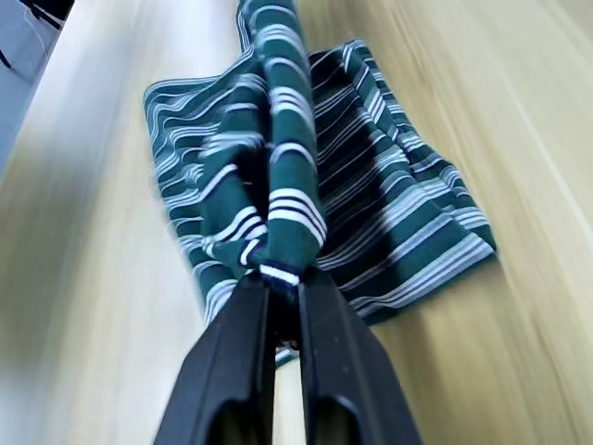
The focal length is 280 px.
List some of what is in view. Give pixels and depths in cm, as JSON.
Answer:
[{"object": "T-shirt", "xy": [278, 212], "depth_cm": 8.7}]

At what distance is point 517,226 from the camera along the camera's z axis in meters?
0.15

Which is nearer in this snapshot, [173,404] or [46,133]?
[173,404]

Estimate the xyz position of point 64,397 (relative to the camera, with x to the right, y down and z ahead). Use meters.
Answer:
(-0.138, 0.093, 0.167)

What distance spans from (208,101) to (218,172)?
0.414 feet

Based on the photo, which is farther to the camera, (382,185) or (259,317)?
(382,185)

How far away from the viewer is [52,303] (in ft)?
0.64

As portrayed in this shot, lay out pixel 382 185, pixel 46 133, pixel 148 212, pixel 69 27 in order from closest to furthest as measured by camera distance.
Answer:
1. pixel 382 185
2. pixel 148 212
3. pixel 46 133
4. pixel 69 27

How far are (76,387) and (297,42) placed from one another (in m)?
0.23

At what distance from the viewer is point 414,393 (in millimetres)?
130

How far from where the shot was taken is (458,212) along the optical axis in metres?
0.15

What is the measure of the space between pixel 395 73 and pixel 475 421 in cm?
22.2

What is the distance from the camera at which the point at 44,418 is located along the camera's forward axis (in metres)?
0.16

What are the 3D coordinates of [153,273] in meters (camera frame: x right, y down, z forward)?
(-0.093, 0.021, 0.184)

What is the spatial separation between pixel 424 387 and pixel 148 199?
0.21 m

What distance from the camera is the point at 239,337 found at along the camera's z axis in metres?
0.06

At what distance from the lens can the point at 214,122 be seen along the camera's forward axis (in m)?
0.20

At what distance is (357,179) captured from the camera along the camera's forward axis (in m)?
0.17
